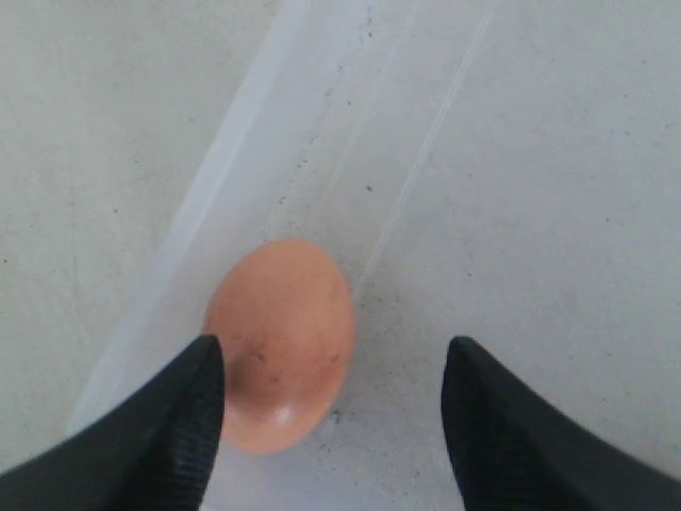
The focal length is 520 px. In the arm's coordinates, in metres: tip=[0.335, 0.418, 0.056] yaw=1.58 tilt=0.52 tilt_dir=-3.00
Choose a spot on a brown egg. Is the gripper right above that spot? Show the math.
Brown egg: at (280, 316)
Where the gripper would land: (339, 367)
Error right in the picture ≈ -0.016 m
Error up in the picture ≈ 0.012 m
Picture right, in the arm's axes = (cos(yaw), sin(yaw)) = (cos(1.58), sin(1.58)) = (-0.009, 1.000)
Picture up, in the arm's axes = (-sin(yaw), cos(yaw)) = (-1.000, -0.009)
Move = error right × picture right + error up × picture up = -0.016 × (-0.009, 1.000) + 0.012 × (-1.000, -0.009) = (-0.012, -0.016) m
New position = tip + move = (0.335, 0.418) + (-0.012, -0.016) = (0.323, 0.402) m
Distance to move = √((-0.012)² + (-0.016)²) = 0.02000 m
Lined up (within 0.02 m)? 0.02000 ≥ 0.02, so no
